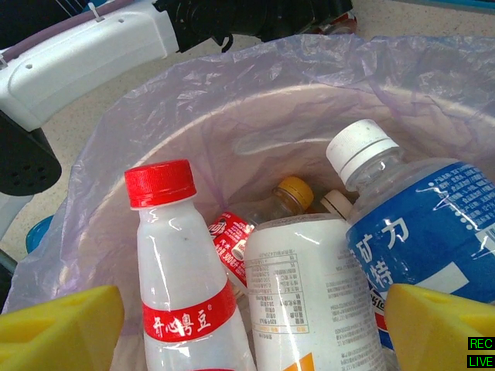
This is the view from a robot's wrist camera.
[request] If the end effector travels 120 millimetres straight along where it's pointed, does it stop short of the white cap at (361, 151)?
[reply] No.
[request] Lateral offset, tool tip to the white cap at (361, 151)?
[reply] Right 55 millimetres.
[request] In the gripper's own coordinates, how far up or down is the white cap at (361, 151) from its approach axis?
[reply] Up 21 millimetres.
